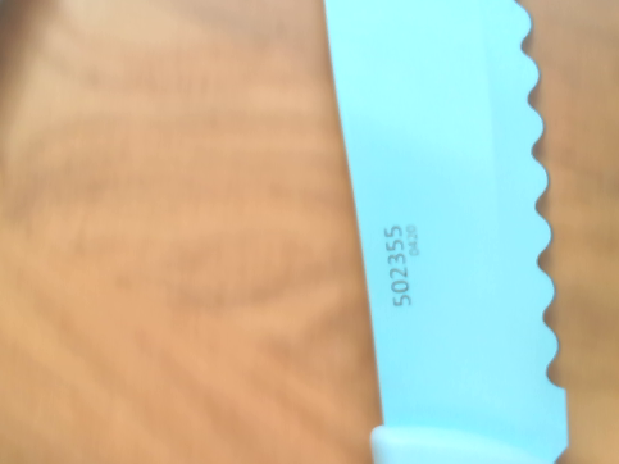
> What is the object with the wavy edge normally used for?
Cutting food such as bread
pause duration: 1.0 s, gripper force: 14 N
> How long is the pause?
1.0 s
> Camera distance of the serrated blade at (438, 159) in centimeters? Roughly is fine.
about 15 centimeters
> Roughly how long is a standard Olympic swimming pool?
50 metres
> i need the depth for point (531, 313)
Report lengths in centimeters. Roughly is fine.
about 14 centimeters
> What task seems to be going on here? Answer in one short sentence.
The camera seems to be viewing a knife up close, but no clear task is visible.
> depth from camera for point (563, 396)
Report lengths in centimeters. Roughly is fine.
about 15 centimeters
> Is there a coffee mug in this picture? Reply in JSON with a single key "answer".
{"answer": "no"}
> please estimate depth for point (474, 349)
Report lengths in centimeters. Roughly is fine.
about 14 centimeters
